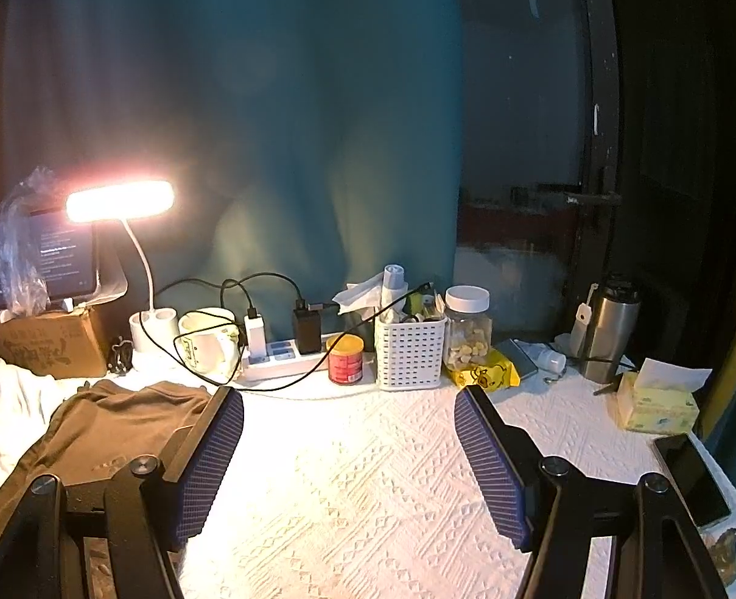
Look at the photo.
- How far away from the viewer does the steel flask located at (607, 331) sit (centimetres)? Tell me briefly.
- 49.7 cm, roughly.
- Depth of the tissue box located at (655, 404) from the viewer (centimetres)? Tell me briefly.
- About 38.8 cm from the camera.
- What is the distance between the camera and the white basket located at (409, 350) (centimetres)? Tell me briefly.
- About 52.5 cm from the camera.
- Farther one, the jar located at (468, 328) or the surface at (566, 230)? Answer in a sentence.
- The surface at (566, 230) lies farther out.
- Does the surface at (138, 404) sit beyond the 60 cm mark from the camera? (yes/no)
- no
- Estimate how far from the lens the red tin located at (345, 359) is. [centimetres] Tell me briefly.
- About 54.9 cm from the camera.
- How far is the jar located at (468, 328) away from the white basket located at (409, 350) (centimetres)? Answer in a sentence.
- The distance is about 9.0 cm.
